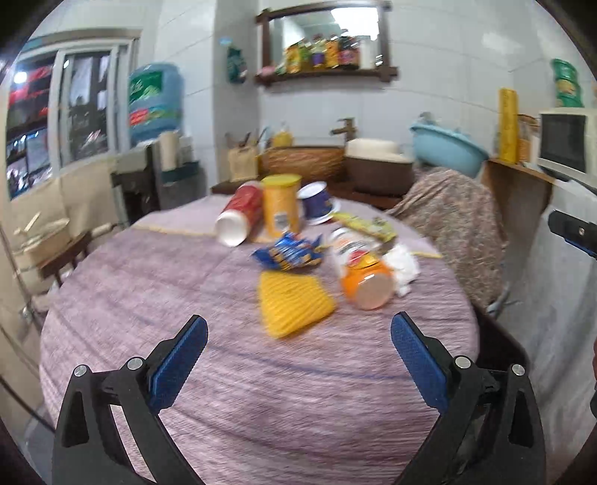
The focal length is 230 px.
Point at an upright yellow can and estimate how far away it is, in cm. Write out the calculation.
Position in the image: (281, 209)
Edges: (263, 207), (298, 204)
Apparent size = √((298 - 263)² + (207 - 204)²) = 35 px
True size ≈ 6.4 cm
Depth = focal length × true size / apparent size = 230 × 6.4 / 35 = 42.1 cm
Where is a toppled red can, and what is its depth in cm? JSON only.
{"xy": [239, 218], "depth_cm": 38.7}
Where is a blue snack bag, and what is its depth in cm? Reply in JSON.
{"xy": [289, 256], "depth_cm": 30.0}
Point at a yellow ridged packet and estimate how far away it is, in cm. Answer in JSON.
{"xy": [295, 302], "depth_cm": 23.9}
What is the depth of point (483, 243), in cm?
62.0
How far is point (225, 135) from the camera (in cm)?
94.5
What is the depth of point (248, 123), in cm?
107.2
